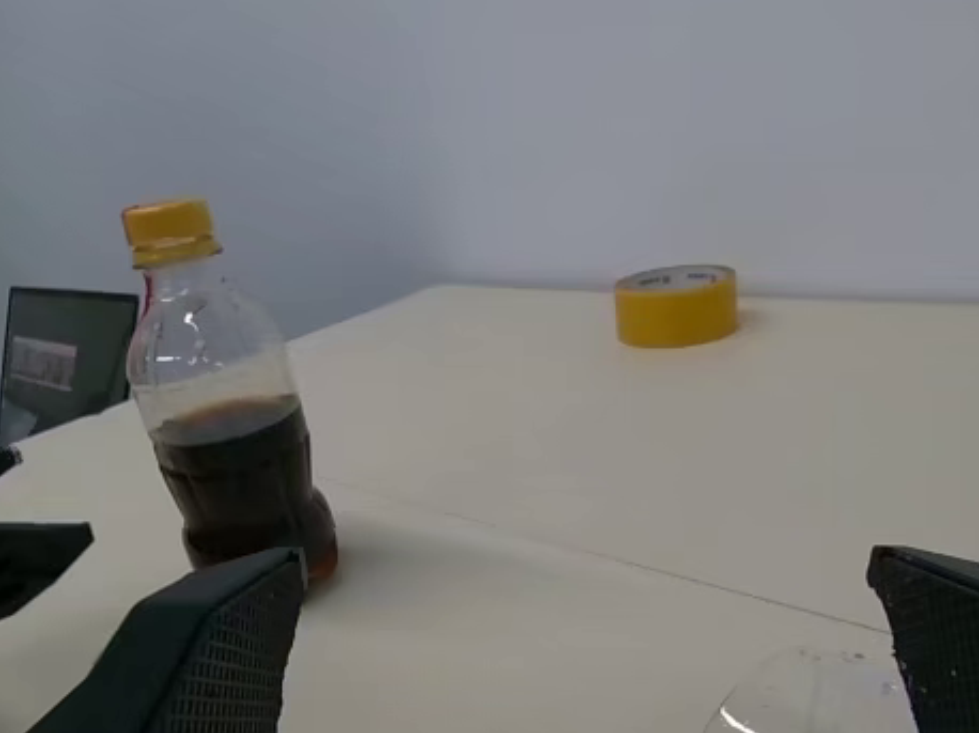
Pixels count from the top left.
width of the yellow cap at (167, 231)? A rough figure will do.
2cm

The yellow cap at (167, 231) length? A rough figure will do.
3cm

